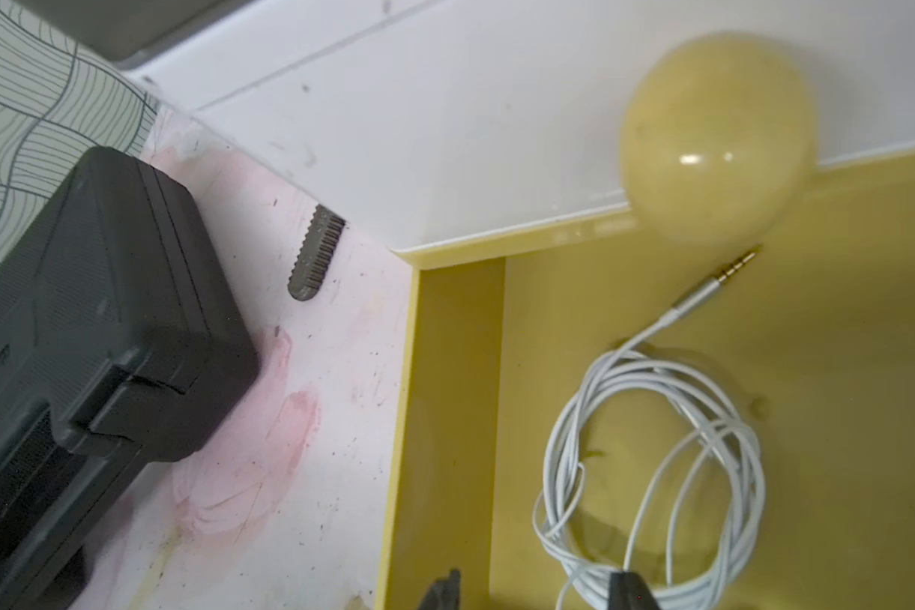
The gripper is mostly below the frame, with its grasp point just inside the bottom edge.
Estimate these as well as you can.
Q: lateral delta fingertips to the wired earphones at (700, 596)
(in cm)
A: right: 5 centimetres
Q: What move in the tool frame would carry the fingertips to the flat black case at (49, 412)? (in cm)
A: left: 24 centimetres; down: 6 centimetres; forward: 14 centimetres
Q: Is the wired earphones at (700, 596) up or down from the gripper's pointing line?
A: down
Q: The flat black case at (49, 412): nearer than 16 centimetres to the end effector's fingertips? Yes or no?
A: no
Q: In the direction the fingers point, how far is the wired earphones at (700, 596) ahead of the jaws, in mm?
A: 32 millimetres
